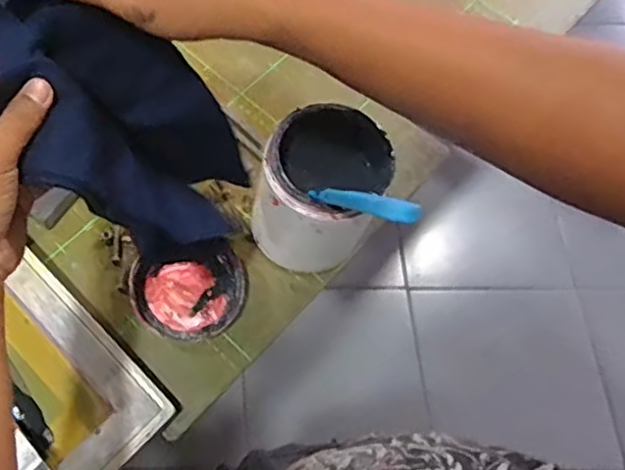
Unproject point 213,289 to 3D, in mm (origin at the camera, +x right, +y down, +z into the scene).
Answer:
(-93, 50, 599)

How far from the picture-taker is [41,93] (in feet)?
1.077

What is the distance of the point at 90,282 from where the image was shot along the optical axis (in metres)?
0.600

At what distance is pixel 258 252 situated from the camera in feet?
2.065

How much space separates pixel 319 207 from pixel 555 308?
47.04 inches

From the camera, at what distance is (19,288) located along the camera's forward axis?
53.9 centimetres

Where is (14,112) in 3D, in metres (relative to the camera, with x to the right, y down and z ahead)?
(-0.155, -0.064, 0.318)

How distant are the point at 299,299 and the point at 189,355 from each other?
11.5 centimetres

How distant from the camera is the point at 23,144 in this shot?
31.9 centimetres

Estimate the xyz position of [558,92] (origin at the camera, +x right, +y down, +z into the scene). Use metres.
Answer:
(0.108, -0.066, 0.328)

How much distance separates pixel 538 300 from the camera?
1579mm

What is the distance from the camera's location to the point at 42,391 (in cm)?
54.4

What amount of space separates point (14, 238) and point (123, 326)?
0.251m

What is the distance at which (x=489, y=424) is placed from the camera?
1.547 metres

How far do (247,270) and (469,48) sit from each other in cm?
34.3

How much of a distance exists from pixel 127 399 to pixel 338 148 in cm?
27.4

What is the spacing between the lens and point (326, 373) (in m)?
1.589

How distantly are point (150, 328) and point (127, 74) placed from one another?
0.868ft
